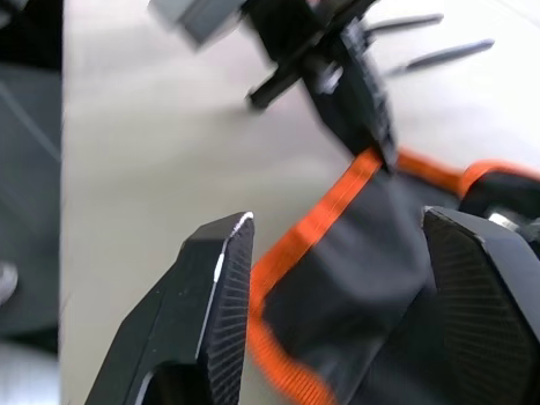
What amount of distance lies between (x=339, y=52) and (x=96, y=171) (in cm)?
14.0

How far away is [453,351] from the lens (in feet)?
0.270

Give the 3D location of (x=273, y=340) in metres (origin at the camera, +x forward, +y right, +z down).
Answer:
(0.168, 0.001, 0.051)

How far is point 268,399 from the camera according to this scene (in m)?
0.155

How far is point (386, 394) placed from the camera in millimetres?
154

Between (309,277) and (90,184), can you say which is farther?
(90,184)

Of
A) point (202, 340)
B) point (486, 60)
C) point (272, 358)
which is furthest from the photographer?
point (486, 60)

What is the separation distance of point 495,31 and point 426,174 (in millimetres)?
232

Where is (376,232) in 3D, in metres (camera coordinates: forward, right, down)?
(0.199, 0.047, 0.013)

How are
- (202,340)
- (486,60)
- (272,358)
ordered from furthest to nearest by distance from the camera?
(486,60)
(272,358)
(202,340)

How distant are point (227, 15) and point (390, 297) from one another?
134 mm

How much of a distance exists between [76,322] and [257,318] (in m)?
0.068

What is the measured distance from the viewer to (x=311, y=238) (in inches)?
7.57

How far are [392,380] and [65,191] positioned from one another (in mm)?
177

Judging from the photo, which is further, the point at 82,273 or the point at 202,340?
the point at 82,273

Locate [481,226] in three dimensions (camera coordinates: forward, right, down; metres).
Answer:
(0.080, 0.038, 0.004)

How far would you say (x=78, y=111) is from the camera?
283 millimetres

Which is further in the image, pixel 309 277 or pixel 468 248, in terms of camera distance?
pixel 309 277

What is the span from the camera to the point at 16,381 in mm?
303

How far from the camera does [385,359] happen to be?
0.531 feet

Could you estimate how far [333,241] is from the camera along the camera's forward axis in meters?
0.196

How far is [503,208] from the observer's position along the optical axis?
8.35 inches
